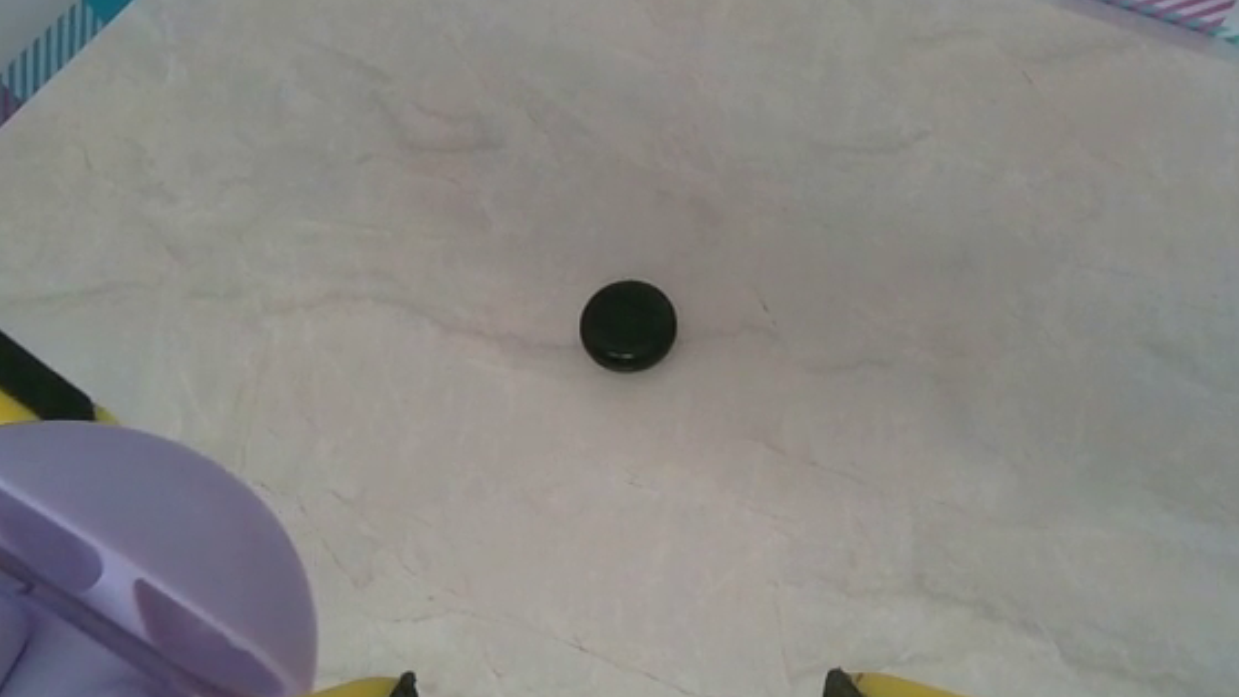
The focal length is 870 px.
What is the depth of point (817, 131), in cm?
49.0
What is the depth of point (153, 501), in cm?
8.7
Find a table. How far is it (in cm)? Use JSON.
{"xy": [970, 191], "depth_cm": 46.1}
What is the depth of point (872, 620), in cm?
38.0
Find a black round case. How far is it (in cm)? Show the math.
Pixel: (629, 324)
Edge pixels: (580, 326), (675, 326)
Apparent size = 675 − 580 = 95 px
Physical size ≈ 4.8 cm
Distance from the camera = focal length × physical size ÷ apparent size = 870 × 4.8 ÷ 95 = 44.0 cm
